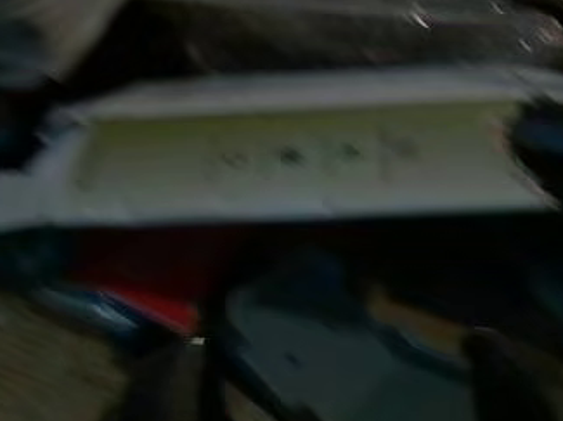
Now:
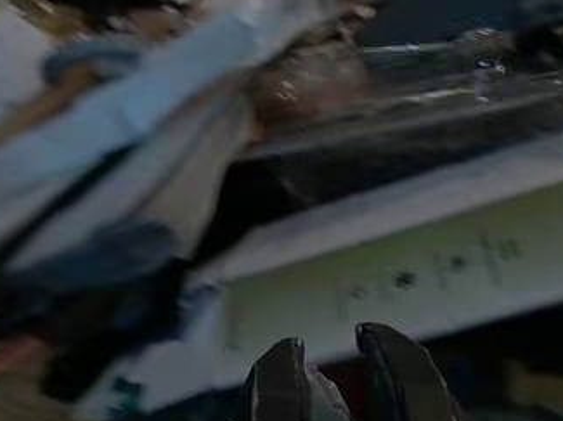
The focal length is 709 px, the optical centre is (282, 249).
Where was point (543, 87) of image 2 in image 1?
[481, 9]
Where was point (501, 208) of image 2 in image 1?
[409, 112]
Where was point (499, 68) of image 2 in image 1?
out of view
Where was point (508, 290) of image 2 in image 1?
[396, 191]
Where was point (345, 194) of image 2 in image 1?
[250, 70]
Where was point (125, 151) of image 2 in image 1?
out of view
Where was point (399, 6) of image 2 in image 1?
out of view
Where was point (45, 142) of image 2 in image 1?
out of view
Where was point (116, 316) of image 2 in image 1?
out of view
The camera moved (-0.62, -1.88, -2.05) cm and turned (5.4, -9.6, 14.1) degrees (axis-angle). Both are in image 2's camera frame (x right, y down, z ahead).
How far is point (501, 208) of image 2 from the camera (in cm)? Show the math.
Match in image 1: (409, 112)
Lens distortion: small
Corrected for the turn = (409, 112) rotated by (-5.4, 9.6, -14.1) degrees = (502, 133)
Shift in y = 133 − 208 = -75 px
Pixels from centre = 133 − 249 = -116 px
Depth = (focal length × move down − pixels from centre × move ahead) / shift = (709 × (-1.88) − (-116) × (-2.05)) / (-75) = (-1332.92 − 237.8) / (-75) = -1570.72 / (-75) = 20.9 cm
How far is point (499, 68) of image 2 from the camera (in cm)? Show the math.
Match in image 1: out of view, so can't triangulate
Estimated depth ≈ 28.0 cm
